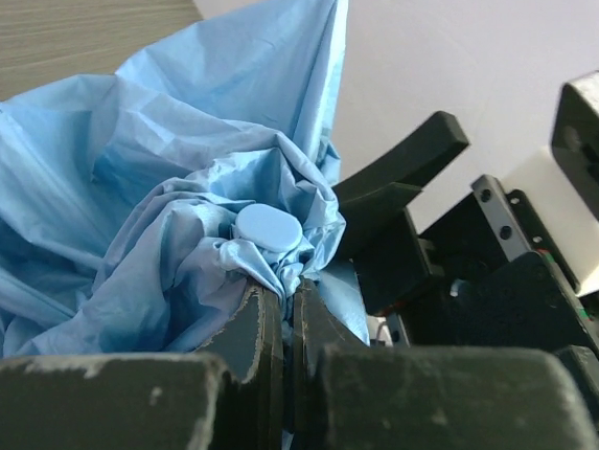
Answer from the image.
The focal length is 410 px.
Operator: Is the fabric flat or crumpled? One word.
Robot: Crumpled
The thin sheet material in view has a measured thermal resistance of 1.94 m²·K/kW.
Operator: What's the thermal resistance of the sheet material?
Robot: Its thermal resistance is 1.94 m²·K/kW.
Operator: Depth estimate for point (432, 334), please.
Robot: about 19.1 centimetres
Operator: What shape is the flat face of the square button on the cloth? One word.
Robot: Round
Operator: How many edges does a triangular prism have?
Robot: Nine edges
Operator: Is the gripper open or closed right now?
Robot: Closed, pinching the fabric
